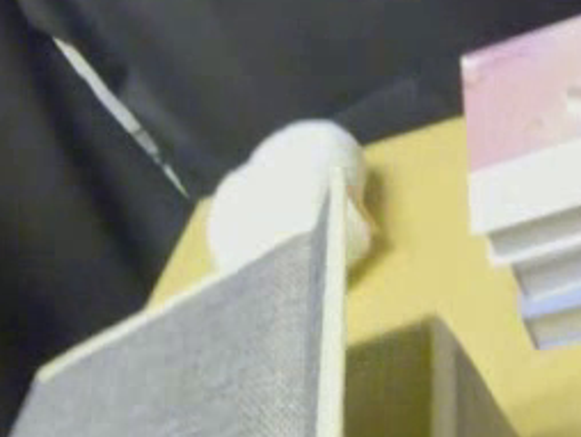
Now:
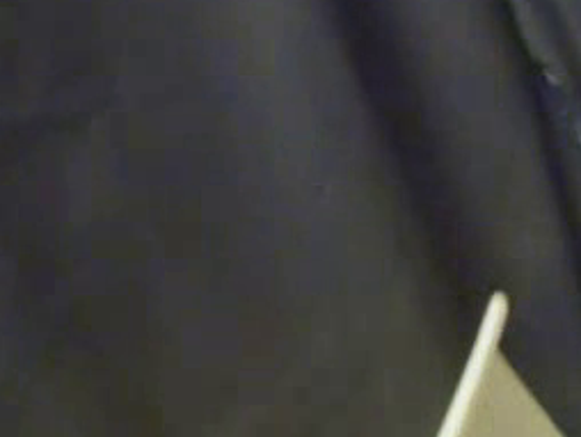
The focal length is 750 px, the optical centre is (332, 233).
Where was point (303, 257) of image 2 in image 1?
out of view
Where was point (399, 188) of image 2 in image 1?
out of view
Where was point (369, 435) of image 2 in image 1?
out of view
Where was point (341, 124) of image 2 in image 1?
out of view
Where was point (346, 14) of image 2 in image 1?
out of view
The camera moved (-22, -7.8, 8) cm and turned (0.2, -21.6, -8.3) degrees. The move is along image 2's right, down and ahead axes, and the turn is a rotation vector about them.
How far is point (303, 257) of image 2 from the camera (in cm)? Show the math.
Match in image 1: out of view, so can't triangulate
Depth ≈ 55.8 cm
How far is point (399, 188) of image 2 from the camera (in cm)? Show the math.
Match in image 1: out of view, so can't triangulate
Depth ≈ 63.3 cm
